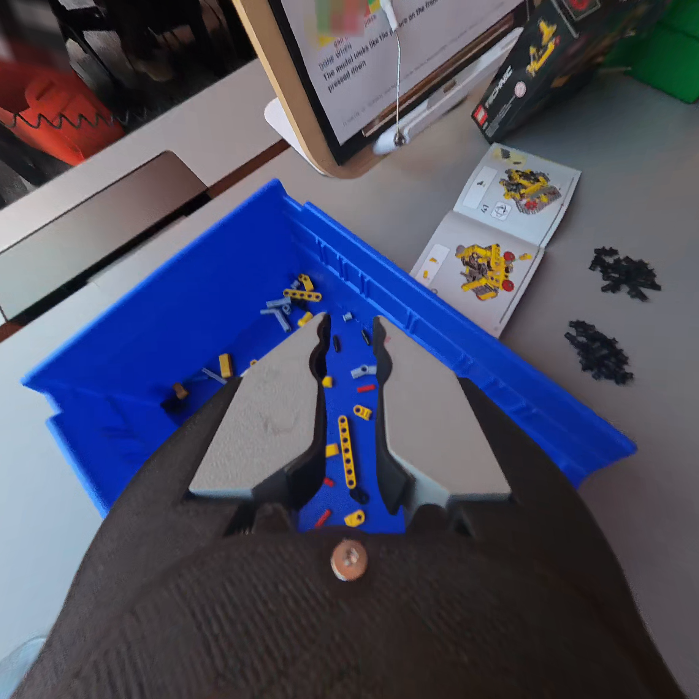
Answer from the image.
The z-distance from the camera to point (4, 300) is 34 cm.
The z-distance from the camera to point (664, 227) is 30 cm.
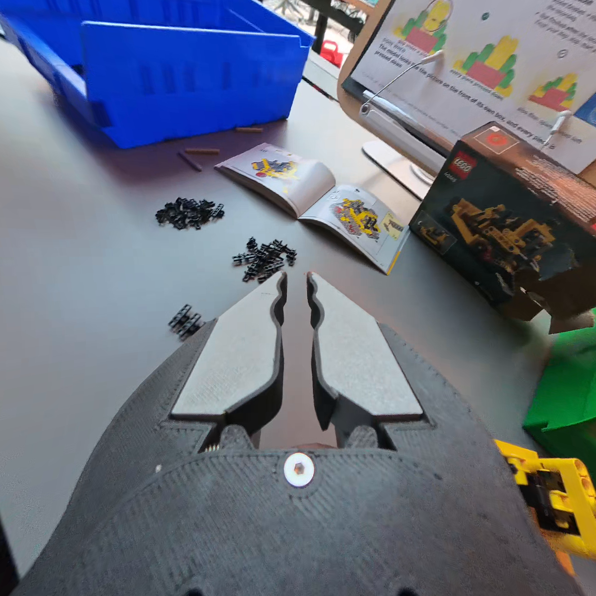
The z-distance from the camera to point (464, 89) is 28 cm.
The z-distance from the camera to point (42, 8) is 29 cm.
